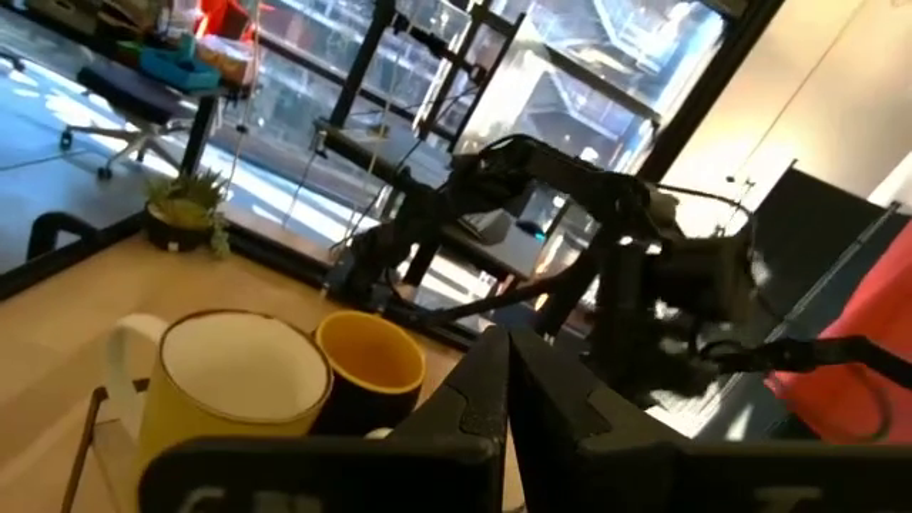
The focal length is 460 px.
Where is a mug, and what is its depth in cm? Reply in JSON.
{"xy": [242, 376], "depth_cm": 25.1}
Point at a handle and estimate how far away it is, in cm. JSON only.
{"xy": [140, 325], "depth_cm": 25.9}
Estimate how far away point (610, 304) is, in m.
0.439
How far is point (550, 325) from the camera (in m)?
0.920
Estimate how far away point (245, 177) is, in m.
2.962
